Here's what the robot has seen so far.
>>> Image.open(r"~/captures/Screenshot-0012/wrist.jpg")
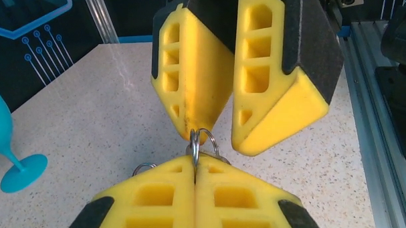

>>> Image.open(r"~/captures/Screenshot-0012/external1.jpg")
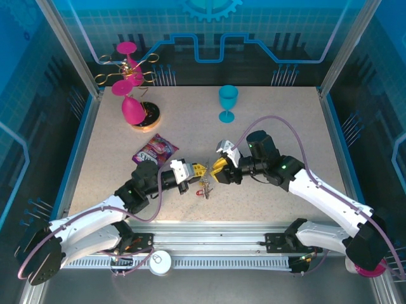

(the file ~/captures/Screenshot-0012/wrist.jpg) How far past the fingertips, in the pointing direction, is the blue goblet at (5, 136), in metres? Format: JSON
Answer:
{"value_m": 0.225}
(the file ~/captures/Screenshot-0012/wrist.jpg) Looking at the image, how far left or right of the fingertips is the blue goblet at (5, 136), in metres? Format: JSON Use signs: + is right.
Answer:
{"right_m": -0.280}
